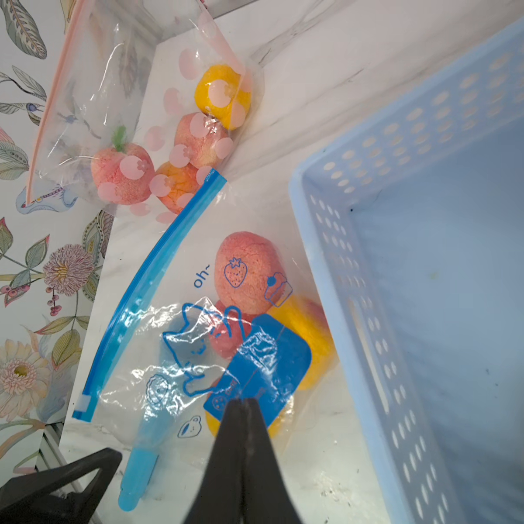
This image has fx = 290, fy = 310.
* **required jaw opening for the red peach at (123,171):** 0.063 meters.
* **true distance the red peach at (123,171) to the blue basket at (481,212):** 0.312 meters.
